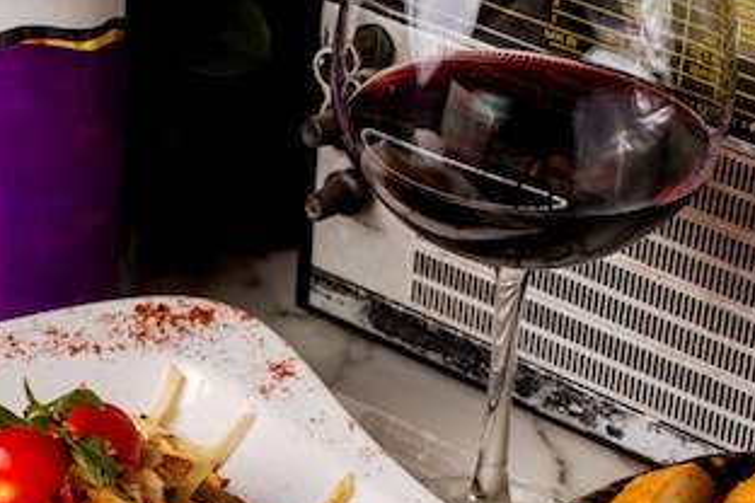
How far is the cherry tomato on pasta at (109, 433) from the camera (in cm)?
91.2
